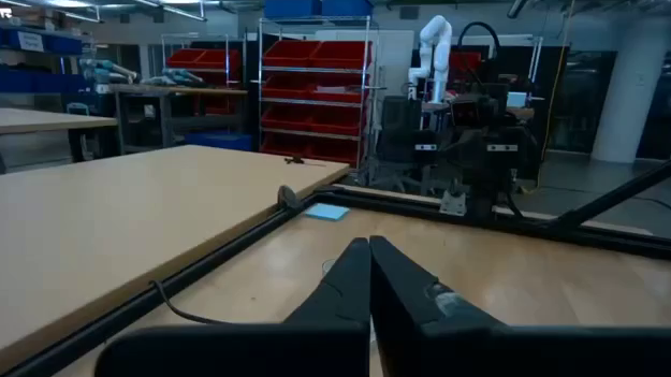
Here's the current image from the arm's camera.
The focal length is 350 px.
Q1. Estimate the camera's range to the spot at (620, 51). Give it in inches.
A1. 179.0 inches.

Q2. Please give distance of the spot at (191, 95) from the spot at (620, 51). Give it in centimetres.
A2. 544.9 centimetres.

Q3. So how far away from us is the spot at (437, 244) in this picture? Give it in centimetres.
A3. 60.3 centimetres.

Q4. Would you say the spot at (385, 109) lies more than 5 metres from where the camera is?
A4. No.

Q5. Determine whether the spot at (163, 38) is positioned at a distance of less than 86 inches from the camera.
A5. No.

